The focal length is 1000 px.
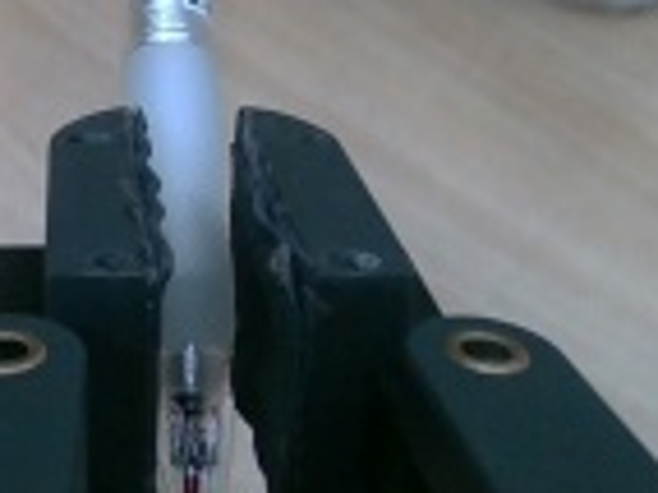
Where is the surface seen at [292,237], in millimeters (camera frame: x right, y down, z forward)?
(-3, -1, 83)

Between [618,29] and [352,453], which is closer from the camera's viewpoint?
[352,453]

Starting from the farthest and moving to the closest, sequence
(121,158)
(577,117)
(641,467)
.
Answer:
1. (577,117)
2. (121,158)
3. (641,467)

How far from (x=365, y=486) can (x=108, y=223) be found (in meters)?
0.029

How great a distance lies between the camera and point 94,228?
0.079 meters

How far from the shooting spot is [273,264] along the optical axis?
0.084 meters

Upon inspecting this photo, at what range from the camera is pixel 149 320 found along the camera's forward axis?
0.076 metres

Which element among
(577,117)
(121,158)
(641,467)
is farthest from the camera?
(577,117)

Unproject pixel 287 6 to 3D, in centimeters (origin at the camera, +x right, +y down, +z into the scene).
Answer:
(-0.8, -4.5, 18.6)

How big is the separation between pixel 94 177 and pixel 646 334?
0.321 ft

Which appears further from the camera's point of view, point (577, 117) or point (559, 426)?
point (577, 117)

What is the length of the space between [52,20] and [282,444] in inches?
4.90

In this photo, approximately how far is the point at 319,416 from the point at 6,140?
0.351 feet

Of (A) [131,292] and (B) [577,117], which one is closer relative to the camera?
(A) [131,292]

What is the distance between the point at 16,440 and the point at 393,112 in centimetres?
12.3

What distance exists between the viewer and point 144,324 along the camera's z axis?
7.6 centimetres

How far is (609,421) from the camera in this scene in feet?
0.232

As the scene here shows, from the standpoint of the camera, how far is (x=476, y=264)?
0.162 metres

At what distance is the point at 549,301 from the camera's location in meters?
0.160

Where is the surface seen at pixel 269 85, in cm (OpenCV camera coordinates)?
(-1.1, -2.8, 17.7)

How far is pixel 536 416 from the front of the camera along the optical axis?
2.76 inches

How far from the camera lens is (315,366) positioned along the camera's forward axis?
3.11 inches
